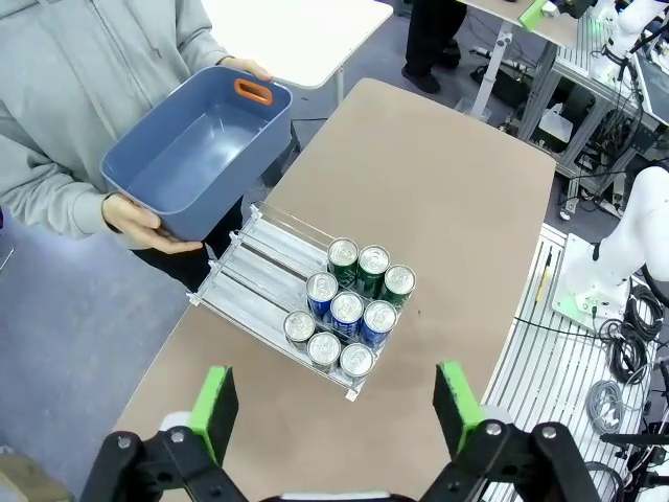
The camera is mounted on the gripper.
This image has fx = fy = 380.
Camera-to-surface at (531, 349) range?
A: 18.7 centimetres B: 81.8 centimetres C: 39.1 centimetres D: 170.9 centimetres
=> B
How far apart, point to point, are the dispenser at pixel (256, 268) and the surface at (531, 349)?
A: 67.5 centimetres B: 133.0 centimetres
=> A
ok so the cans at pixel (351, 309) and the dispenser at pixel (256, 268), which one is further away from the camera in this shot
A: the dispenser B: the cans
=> A
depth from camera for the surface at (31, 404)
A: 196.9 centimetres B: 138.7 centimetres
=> B
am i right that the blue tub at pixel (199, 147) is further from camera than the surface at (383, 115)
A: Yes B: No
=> B
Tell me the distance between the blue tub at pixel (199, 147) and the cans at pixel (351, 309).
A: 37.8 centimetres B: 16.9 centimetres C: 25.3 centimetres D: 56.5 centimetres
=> A
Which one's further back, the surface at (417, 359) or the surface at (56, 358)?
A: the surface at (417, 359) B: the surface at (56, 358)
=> B
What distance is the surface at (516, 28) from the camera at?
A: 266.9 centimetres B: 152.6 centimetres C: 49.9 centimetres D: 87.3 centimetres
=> A
